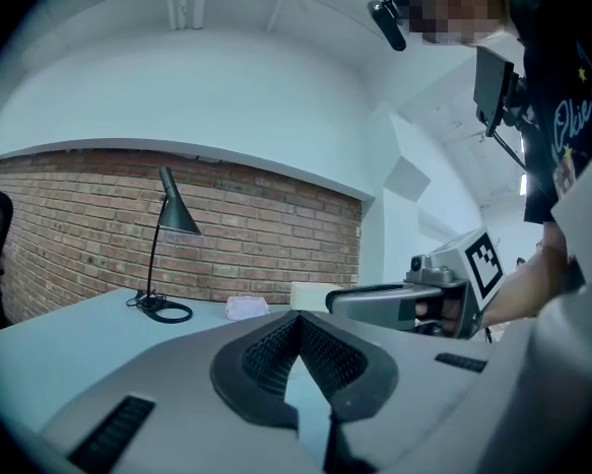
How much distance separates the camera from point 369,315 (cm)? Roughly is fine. about 13 centimetres
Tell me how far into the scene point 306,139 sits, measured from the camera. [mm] about 720 millimetres
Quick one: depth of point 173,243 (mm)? about 573 millimetres
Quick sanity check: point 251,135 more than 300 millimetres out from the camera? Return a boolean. true
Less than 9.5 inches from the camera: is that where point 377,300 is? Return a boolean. true
